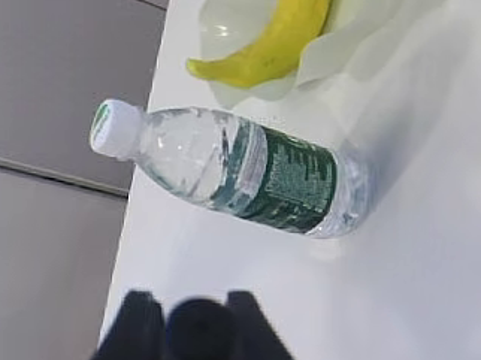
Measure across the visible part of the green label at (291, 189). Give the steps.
Physical span: about 5.6 cm
Endpoints: (280, 227), (305, 141)
Apparent span = sqrt((305 - 280)^2 + (227 - 141)^2) = 90 px
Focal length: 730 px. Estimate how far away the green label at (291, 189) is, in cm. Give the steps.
Depth = focal length * physical span / apparent span = 730 * 5.6 / 90 = 45.4 cm
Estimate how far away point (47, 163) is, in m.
1.28
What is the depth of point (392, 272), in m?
0.43
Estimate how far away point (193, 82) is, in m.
0.75
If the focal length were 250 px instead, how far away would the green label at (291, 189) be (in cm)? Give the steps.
Depth = focal length * physical span / apparent span = 250 * 5.6 / 90 = 15.6 cm
